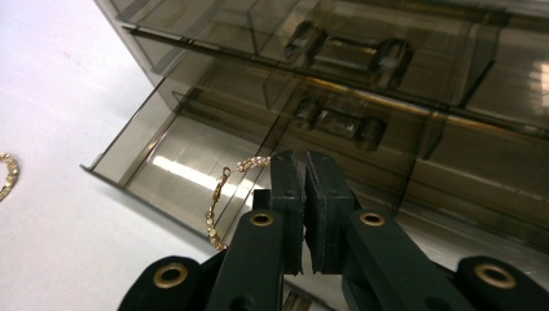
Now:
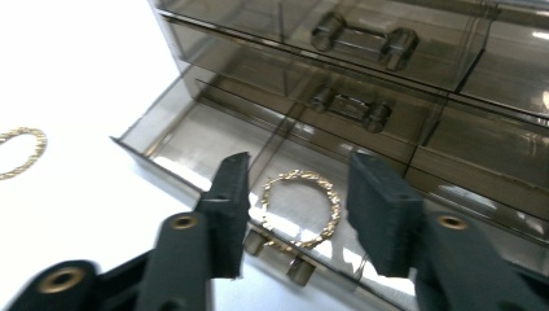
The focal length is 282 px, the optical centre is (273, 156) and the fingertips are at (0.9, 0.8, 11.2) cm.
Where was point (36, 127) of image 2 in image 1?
[8, 152]
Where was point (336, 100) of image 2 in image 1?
[321, 118]
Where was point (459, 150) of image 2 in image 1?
[461, 164]
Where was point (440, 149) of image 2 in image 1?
[441, 163]
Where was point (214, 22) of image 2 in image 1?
[181, 34]
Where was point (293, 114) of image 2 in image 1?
[278, 128]
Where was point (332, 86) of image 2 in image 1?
[317, 99]
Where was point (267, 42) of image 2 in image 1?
[240, 54]
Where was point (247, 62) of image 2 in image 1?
[224, 75]
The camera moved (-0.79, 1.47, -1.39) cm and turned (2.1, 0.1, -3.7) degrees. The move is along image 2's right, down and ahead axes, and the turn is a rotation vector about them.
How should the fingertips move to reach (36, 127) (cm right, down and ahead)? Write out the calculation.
Match in image 1: (8, 152)
Lens distortion: small
With the camera's turn undone = (8, 152) rotated by (-2.1, -0.1, 3.7) degrees = (8, 145)
Parallax in x = 8 - 36 = -28 px
Pixels from centre = 8 - 273 = -265 px
Depth = (focal length * move right - pixels from centre * move ahead) / parallax = (282 * (-0.79) - (-265) * (-1.39)) / (-28) = (-222.78 - 368.35) / (-28) = -591.13 / (-28) = 21.1 cm
Right of the camera ~ -17.9 cm
Down from the camera ~ -2.1 cm
Offset = (right, down, depth) - fingertips = (-17.9, -2.1, 21.1) - (0.9, 0.8, 11.2) = (-18.8, -2.9, 9.9) cm
If I closed now, would that point be between the fingertips? no
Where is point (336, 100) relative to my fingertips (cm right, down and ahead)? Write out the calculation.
Match in image 1: (321, 118)
Lens distortion: small
With the camera's turn undone = (321, 118) rotated by (-2.1, -0.1, 3.7) degrees = (322, 132)
Parallax in y = 132 - 100 = 32 px
Pixels from centre = 132 - 156 = -24 px
Depth = (focal length * move down - pixels from centre * move ahead) / parallax = (282 * 1.47 - (-24) * (-1.39)) / 32 = (414.54 - 33.36) / 32 = 381.18 / 32 = 11.9 cm
Right of the camera = (x - centre x) * depth / focal length = (336 - 273) * 11.9 / 282 = 2.7 cm
Down from the camera = (y - centre y) * depth / focal length = (100 - 156) * 11.9 / 282 = -2.4 cm
Offset = (right, down, depth) - fingertips = (2.7, -2.4, 11.9) - (0.9, 0.8, 11.2) = (1.8, -3.2, 0.7) cm
If I closed now, would that point be between the fingertips? no
